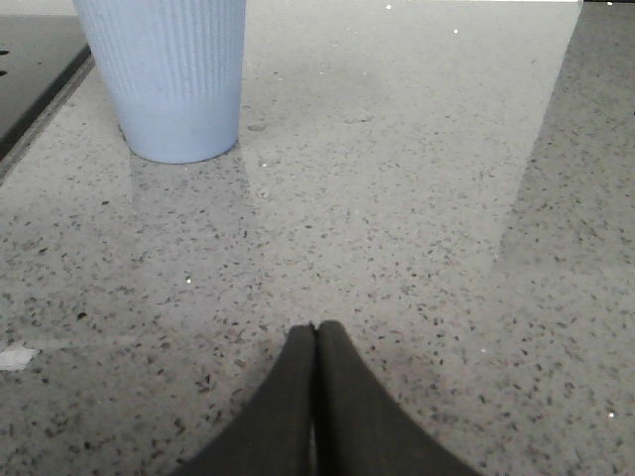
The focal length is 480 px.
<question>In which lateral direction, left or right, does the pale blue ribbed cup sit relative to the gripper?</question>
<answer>Left.</answer>
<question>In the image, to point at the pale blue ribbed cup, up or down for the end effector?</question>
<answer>Up.</answer>
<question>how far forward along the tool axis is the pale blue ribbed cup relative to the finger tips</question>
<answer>About 115 mm.</answer>
